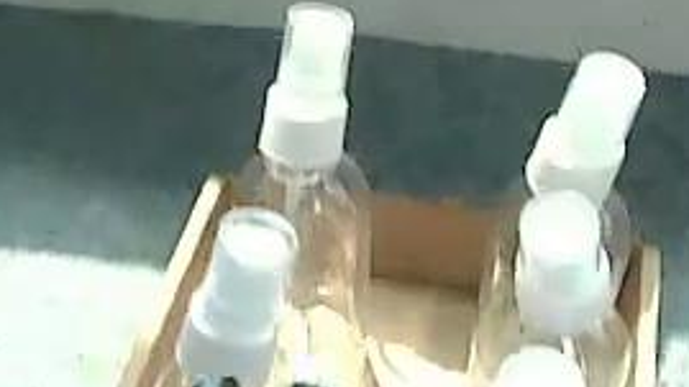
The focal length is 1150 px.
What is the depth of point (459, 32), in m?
0.50
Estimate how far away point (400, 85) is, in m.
0.49
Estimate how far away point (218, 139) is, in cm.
47.4
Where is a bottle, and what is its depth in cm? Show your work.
Pixel: (300, 175)
Opposite edges: (242, 201), (370, 201)
Size in the image = 370 - 242 = 128 px
Actual size ≈ 3.8 cm
Distance = focal length · actual size / size in the image = 1150 · 3.8 / 128 = 34.1 cm
